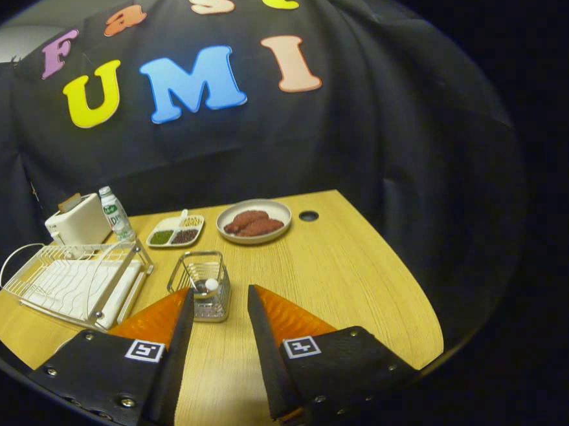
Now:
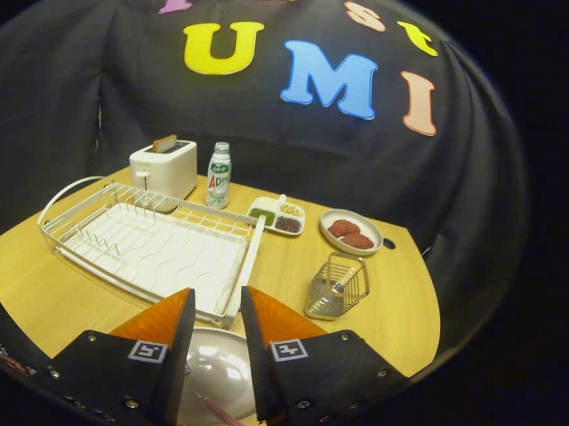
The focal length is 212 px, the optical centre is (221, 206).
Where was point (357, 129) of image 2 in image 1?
[235, 118]
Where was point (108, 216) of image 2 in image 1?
[48, 272]
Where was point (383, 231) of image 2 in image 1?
[299, 205]
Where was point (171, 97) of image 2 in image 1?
[74, 157]
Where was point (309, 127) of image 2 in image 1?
[190, 136]
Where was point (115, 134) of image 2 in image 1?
[49, 203]
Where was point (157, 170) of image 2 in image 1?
[63, 227]
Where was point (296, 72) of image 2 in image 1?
[157, 92]
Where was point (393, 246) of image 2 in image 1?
[315, 216]
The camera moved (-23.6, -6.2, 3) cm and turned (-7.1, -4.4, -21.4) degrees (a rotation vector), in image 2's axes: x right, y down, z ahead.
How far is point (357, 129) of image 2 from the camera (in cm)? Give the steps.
Same point in image 1: (235, 118)
Lens distortion: too large to triangulate
Estimated depth ≈ 57.0 cm
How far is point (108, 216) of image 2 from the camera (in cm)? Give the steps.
Same point in image 1: (48, 272)
Lens distortion: too large to triangulate
Estimated depth ≈ 47.8 cm
